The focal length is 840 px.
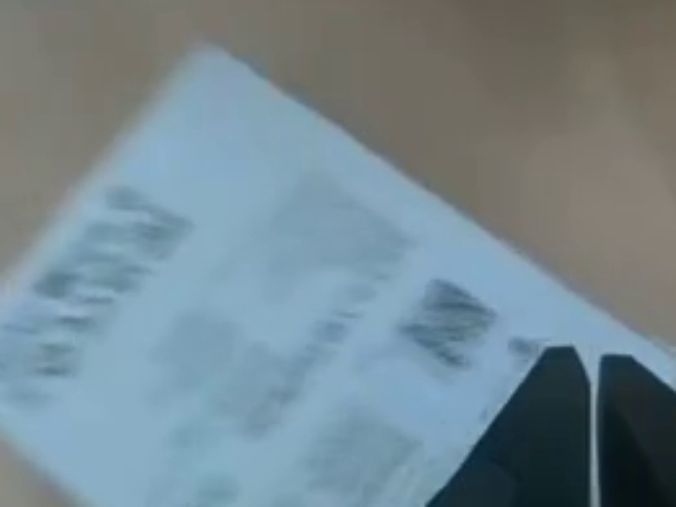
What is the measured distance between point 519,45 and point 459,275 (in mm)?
57

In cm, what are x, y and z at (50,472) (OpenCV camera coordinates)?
(-5.1, 4.0, 16.7)

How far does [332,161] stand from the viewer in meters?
0.169

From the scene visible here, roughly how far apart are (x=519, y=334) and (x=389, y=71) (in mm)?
68

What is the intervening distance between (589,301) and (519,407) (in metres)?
0.082

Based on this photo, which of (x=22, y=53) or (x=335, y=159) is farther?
(x=22, y=53)

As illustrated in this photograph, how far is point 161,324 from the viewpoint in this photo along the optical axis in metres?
0.168

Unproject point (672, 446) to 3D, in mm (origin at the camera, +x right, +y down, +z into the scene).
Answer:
(31, 18, 73)

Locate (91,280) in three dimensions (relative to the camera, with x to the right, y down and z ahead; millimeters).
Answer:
(-45, 5, 174)

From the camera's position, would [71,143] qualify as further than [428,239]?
Yes

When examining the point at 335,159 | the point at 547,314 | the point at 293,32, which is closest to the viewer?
the point at 547,314

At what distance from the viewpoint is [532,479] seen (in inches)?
2.71

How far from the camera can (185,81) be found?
18.2 centimetres

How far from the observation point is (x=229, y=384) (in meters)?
0.161

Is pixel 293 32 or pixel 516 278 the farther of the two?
pixel 293 32

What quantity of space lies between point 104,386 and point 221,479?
29 mm

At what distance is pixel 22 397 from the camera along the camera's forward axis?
172mm

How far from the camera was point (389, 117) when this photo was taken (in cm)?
18.3

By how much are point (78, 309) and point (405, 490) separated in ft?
0.236

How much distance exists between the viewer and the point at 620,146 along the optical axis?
6.55 inches

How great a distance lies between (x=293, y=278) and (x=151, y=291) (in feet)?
0.090

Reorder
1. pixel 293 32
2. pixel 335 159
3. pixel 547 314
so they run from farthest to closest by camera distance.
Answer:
pixel 293 32 > pixel 335 159 > pixel 547 314

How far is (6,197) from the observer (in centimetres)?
20.4
